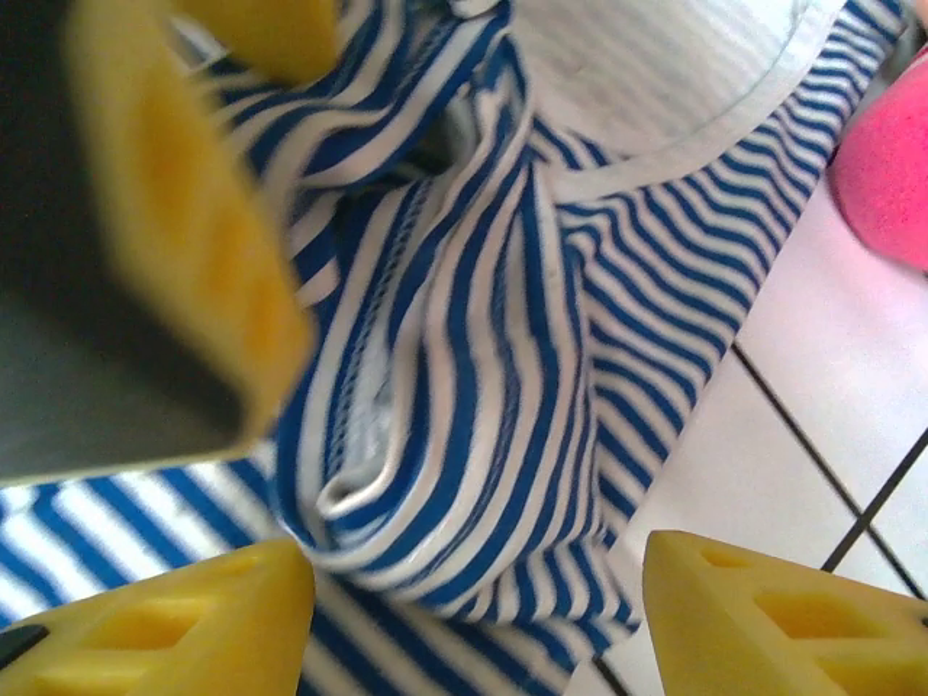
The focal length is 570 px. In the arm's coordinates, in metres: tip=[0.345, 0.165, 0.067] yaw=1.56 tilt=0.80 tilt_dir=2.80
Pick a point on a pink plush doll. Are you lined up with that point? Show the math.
Pink plush doll: at (877, 173)
Spot straight below the gripper: (468, 563)
Offset right in the image ~ 0.153 m
Offset up in the image ~ 0.117 m
Image right, in the arm's axes = (cos(yaw), sin(yaw)) = (cos(1.56), sin(1.56)) = (0.011, 1.000)
Image up, in the arm's axes = (-sin(yaw), cos(yaw)) = (-1.000, 0.011)
Move = offset right * image right + offset up * image up = 0.153 * (0.011, 1.000) + 0.117 * (-1.000, 0.011) = (-0.115, 0.154) m
Target = tip + move = (0.345, 0.165) + (-0.115, 0.154) = (0.230, 0.319) m
Distance to move = sqrt((-0.115)**2 + 0.154**2) = 0.192 m
Lined up (within 0.02 m)? 0.192 >= 0.02, so no
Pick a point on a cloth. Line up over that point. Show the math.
Cloth: at (529, 289)
Spot straight below the gripper: (468, 563)
Offset right in the image ~ 0.015 m
Offset up in the image ~ 0.053 m
Image right, in the arm's axes = (cos(yaw), sin(yaw)) = (cos(1.56), sin(1.56)) = (0.011, 1.000)
Image up, in the arm's axes = (-sin(yaw), cos(yaw)) = (-1.000, 0.011)
Move = offset right * image right + offset up * image up = 0.015 * (0.011, 1.000) + 0.053 * (-1.000, 0.011) = (-0.053, 0.016) m
Target = tip + move = (0.345, 0.165) + (-0.053, 0.016) = (0.292, 0.181) m
Distance to move = sqrt((-0.053)**2 + 0.016**2) = 0.055 m
Lined up before the move (within 0.02 m)? 0.055 >= 0.02, so no
